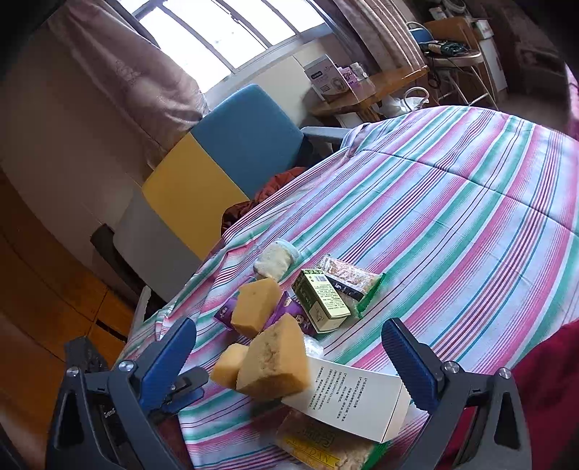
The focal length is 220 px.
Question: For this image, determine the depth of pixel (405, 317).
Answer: 20 cm

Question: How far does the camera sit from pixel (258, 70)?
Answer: 95 cm

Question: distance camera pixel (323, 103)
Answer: 101 cm

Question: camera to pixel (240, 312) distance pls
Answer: 28 cm

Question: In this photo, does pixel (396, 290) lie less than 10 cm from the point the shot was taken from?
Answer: No

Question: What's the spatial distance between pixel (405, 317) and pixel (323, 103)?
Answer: 119 cm

